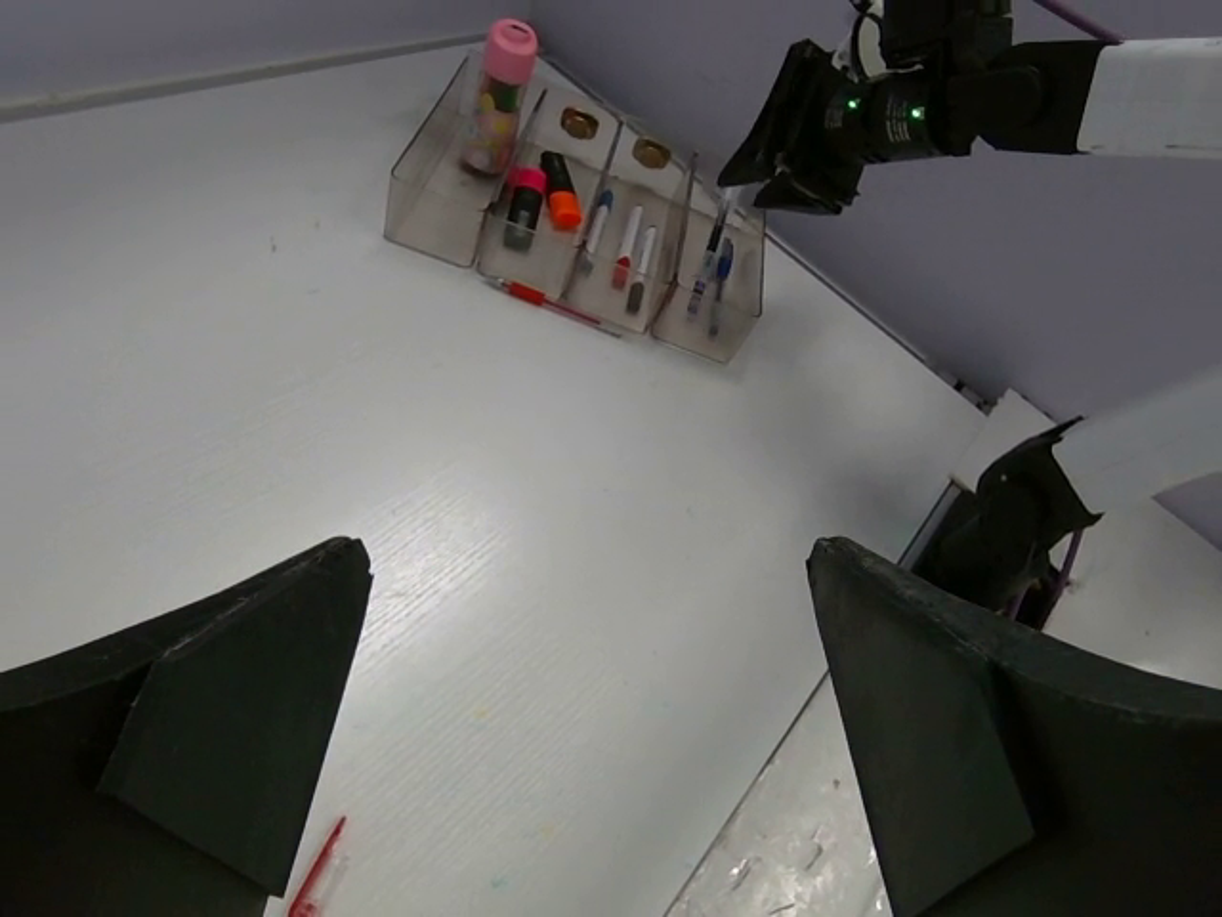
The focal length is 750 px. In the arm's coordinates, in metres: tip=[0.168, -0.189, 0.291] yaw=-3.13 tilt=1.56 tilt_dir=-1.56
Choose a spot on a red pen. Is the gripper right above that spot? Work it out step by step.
Red pen: at (329, 868)
Spot straight below the gripper: (415, 851)
Error right in the picture ≈ -0.038 m
Error up in the picture ≈ -0.011 m
Picture right, in the arm's axes = (cos(yaw), sin(yaw)) = (cos(-3.13), sin(-3.13)) = (-1.000, -0.012)
Picture up, in the arm's axes = (-sin(yaw), cos(yaw)) = (0.012, -1.000)
Move = error right × picture right + error up × picture up = -0.038 × (-1.000, -0.012) + (-0.011) × (0.012, -1.000) = (0.038, 0.011) m
New position = tip + move = (0.168, -0.189) + (0.038, 0.011) = (0.206, -0.178) m
Distance to move = √(0.038² + 0.011²) = 0.040 m
Lined up (within 0.02 m)? 0.040 ≥ 0.02, so no
